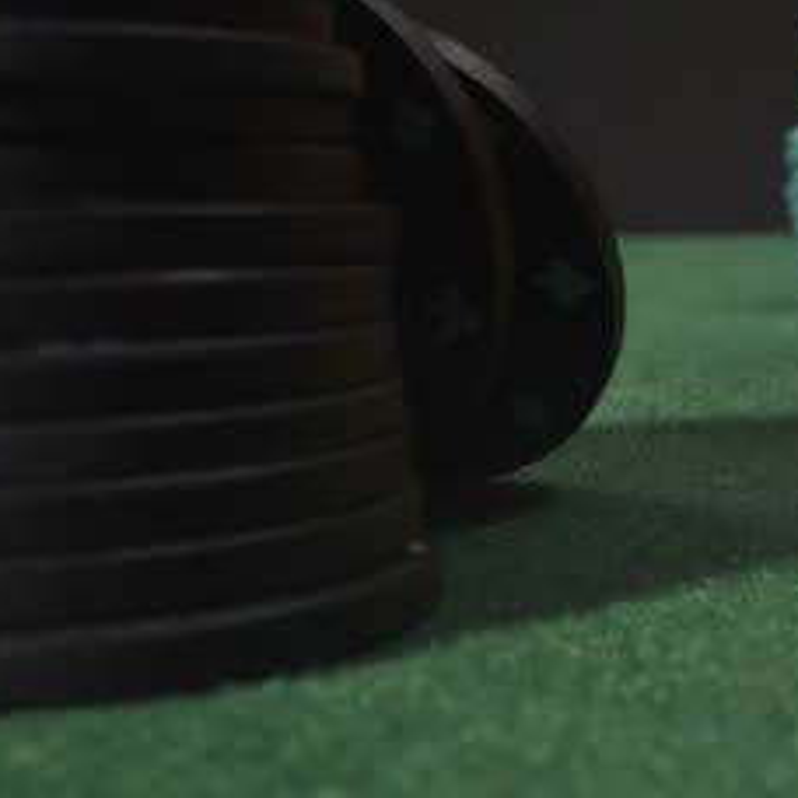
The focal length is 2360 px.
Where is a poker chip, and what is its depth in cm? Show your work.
Position in the image: (544, 278)
Edge pixels: (505, 75), (554, 449)
Apparent span = √((554 − 505)² + (449 − 75)²) = 377 px
Real span ≈ 3.2 cm
Distance from the camera = focal length × real span / apparent span = 2360 × 3.2 / 377 = 20.0 cm
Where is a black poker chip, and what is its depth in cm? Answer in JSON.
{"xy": [435, 232], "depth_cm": 18.7}
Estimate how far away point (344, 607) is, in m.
0.161
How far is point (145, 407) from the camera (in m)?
0.155
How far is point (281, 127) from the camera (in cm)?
16.0
